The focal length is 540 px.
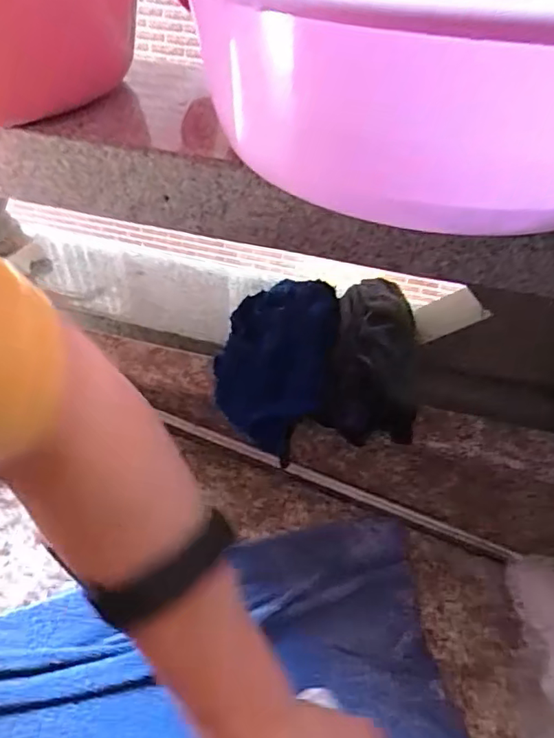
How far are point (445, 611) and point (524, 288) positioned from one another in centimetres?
25.4

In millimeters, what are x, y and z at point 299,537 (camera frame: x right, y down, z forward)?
(18, 135, 428)

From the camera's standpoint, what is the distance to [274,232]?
361mm

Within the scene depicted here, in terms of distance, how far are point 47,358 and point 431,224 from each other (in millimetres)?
186

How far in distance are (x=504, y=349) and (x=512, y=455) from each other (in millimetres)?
101

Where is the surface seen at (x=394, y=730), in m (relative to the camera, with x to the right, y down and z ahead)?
(0.077, 0.236, 0.350)

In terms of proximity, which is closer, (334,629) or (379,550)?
(334,629)

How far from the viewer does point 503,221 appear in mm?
257

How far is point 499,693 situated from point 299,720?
19.2 centimetres

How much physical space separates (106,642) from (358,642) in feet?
0.56

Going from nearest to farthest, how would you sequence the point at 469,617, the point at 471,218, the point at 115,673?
the point at 471,218 → the point at 115,673 → the point at 469,617

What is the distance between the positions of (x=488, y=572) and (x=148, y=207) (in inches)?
15.68

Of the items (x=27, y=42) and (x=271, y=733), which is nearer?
(x=271, y=733)

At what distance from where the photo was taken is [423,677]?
376mm

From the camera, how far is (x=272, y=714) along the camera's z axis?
0.878ft

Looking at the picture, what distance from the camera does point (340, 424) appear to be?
0.38m

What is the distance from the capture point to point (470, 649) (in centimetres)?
40.4

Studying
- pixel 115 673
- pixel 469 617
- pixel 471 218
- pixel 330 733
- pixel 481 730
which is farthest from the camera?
pixel 469 617

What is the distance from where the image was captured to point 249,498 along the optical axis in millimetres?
442

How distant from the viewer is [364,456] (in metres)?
0.44

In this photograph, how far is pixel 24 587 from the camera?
1.164 feet

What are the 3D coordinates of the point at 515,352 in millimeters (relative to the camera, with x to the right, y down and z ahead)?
(199, -14, 447)

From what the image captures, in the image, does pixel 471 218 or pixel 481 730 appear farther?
pixel 481 730
